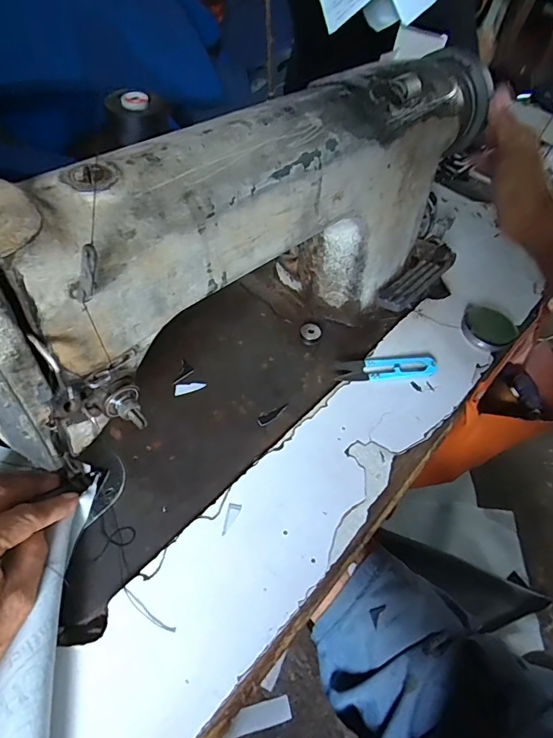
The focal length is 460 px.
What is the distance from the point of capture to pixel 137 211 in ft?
0.686

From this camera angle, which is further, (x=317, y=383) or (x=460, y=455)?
(x=460, y=455)

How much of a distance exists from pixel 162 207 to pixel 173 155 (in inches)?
1.34

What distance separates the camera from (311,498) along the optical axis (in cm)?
36.7

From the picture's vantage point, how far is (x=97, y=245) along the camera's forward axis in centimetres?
19.6

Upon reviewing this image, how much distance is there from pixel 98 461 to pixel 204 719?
0.192 metres

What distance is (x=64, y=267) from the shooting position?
18.8 cm

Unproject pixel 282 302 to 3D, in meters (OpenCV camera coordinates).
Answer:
(0.006, -0.073, 0.500)

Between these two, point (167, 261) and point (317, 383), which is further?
point (317, 383)

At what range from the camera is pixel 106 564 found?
1.067 ft

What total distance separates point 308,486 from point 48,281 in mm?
257

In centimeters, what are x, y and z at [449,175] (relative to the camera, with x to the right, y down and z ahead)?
(23.0, -25.8, 60.7)

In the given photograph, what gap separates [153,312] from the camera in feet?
0.804

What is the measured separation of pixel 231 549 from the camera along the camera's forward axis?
0.337 metres

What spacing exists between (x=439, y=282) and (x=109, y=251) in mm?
421

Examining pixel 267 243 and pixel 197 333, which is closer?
pixel 267 243

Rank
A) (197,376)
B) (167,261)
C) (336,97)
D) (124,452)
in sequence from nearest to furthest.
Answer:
1. (167,261)
2. (336,97)
3. (124,452)
4. (197,376)

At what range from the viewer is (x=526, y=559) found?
3.640ft

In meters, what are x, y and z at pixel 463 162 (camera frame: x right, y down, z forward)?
(0.237, -0.261, 0.576)

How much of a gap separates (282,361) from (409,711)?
375mm

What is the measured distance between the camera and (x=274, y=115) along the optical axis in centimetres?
27.1

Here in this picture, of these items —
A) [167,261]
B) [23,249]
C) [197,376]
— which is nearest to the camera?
[23,249]

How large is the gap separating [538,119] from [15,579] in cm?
275.8
